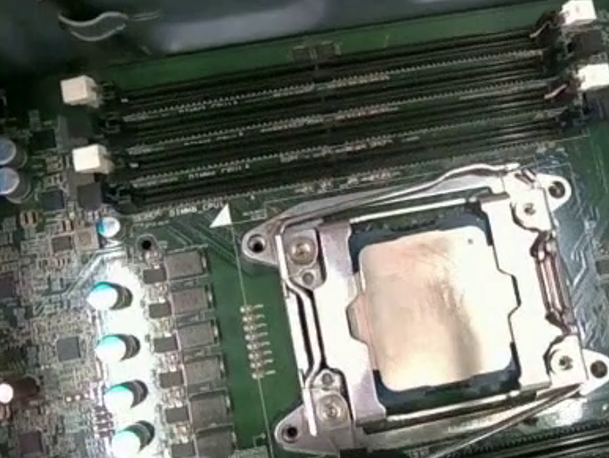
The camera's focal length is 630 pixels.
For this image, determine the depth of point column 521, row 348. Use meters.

~0.177 meters

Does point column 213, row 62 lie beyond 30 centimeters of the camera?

no

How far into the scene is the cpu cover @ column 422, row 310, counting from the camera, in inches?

~7.0 inches

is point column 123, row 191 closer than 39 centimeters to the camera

yes

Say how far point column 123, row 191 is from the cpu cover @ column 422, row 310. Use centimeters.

~9.1 centimeters

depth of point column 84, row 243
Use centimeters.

~18.4 centimeters

